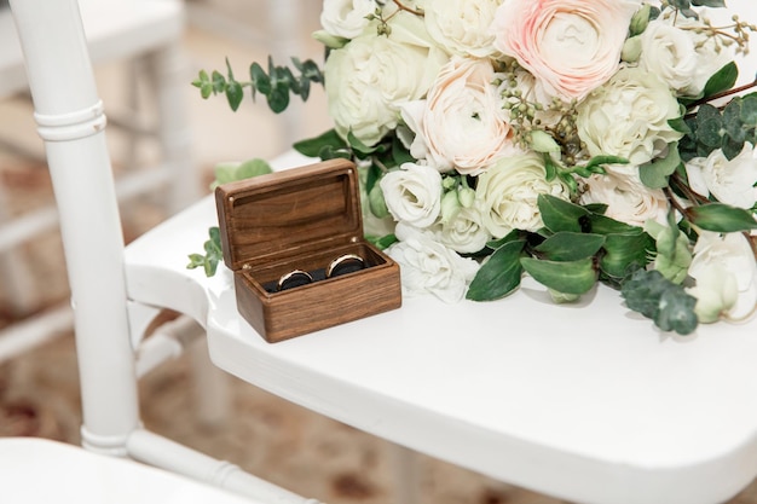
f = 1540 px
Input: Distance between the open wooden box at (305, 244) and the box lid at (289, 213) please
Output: 1.8 cm
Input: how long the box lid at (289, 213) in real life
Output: 6.8 cm
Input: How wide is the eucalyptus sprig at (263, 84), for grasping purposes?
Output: 2.8 cm
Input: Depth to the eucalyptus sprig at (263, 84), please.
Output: 79.3 cm
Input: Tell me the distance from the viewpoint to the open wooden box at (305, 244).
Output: 74.9 cm
